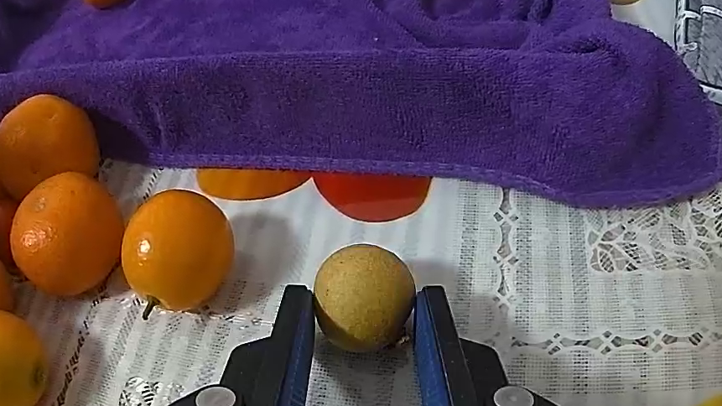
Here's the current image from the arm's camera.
For a two-finger grasp, how wide is the small tan fruit at (363, 300)? Use centimeters. No need to be exact. It's about 2 cm across.
Depth-wise, the small tan fruit at (363, 300) or the purple terry-cloth towel at (321, 70): which comes first? The small tan fruit is closer.
How far off is the purple terry-cloth towel at (321, 70) from the small tan fruit at (363, 300)? Use centimeters. No need to be exact. Approximately 7 cm.
